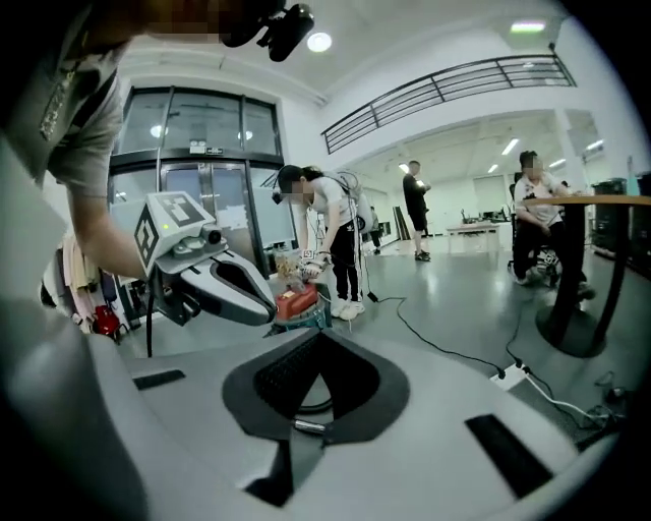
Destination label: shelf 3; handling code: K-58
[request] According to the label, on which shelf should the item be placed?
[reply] Shelf 3
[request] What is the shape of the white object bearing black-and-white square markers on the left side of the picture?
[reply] It is shaped like a cube.
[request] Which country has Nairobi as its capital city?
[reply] Kenya
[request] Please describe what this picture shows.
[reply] A fisheye view of a bright indoor space shows a gripper device in the foreground, a person bending over a red object, and other people standing and sitting farther back.
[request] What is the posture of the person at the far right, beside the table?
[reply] Seated
[request] Identify the one closer to the camera: the spot at pixel (357, 142) or the spot at pixel (300, 302).
[reply] The spot at pixel (300, 302).
[request] What's the straight distance from the spot at pixel (300, 302) over to the spot at pixel (401, 297)? Give it in cm.
[reply] 116 centimeters.
[request] Out of the spot at pixel (386, 156) and the spot at pixel (209, 177), which is closer in?
[reply] The spot at pixel (209, 177).
